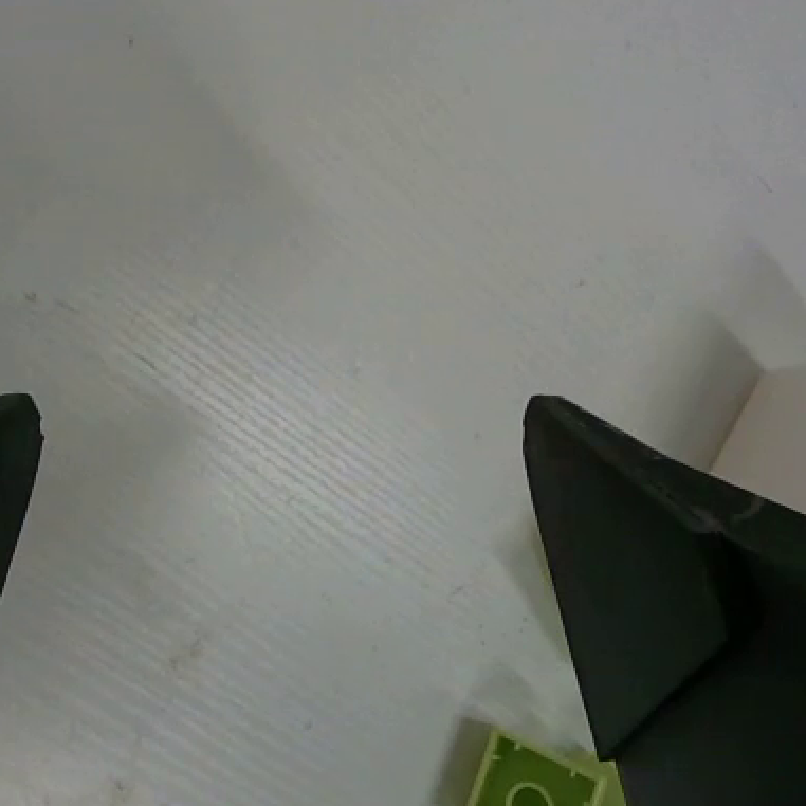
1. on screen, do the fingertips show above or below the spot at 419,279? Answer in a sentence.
In the photo, the fingertips are below the spot at 419,279.
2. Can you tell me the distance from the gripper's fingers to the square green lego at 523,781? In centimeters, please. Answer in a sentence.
Distance is 15.7 cm.
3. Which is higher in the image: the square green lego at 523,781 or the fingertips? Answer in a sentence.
The fingertips are higher in the image.
